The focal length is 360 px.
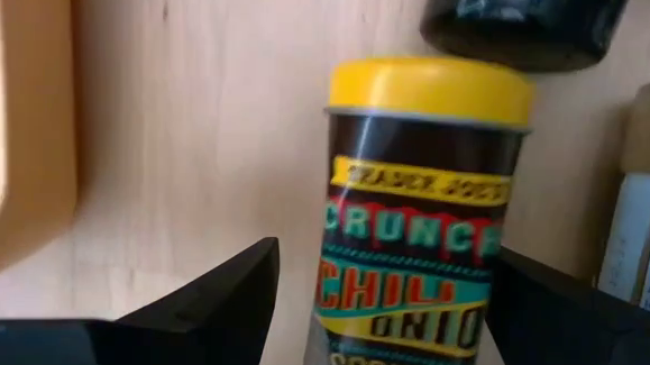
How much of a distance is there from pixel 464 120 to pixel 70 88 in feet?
0.39

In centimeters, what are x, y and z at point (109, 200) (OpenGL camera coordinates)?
(-7.6, -0.6, -12.9)

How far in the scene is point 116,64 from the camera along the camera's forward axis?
12.2 centimetres

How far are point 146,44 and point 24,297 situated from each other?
10.3cm

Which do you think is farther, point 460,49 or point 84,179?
point 84,179

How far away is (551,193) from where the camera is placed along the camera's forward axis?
0.405 ft

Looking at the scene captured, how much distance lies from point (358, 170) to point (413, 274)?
2.5 cm

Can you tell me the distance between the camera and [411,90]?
73 millimetres

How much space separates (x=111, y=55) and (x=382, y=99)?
0.321 feet

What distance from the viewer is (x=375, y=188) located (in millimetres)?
75

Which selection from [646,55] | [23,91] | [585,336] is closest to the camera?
[585,336]

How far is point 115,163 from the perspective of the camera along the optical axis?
127mm

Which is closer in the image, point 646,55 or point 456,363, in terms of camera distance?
point 456,363

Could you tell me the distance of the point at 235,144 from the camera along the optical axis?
0.12 meters

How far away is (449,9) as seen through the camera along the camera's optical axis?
86 mm

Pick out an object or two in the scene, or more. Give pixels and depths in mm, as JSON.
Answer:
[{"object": "jar", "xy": [386, 312], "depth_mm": 76}]

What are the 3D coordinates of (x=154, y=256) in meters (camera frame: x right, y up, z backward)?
(-0.061, -0.027, -0.131)

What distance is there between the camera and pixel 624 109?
11.9 cm
